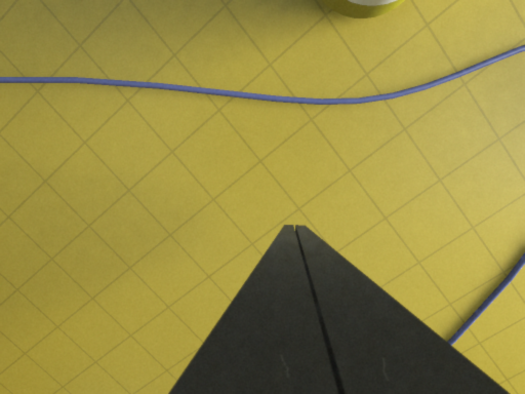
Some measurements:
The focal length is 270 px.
Prompt: Is my hand nearer to point [244, 48] or to point [67, 33]? Reply in plain English.
Response: point [244, 48]

Prompt: Estimate how far point [165, 225] sits to the left or right of the gripper tips. Reply in plain English.
Response: Something like 77 mm left.

Prompt: Would moving the gripper 20 mm in its pointing direction leave it still before point [165, 225]?
Response: yes

